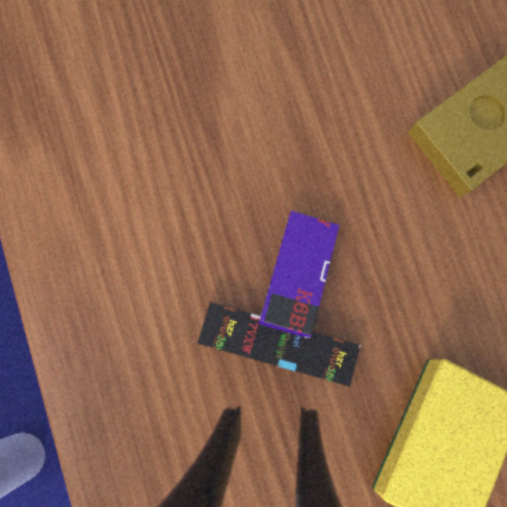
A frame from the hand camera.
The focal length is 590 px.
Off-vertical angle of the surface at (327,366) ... 90°
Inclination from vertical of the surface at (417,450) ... 90°
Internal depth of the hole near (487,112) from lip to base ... 6 mm
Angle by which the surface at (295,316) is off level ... 9°
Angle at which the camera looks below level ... 80°
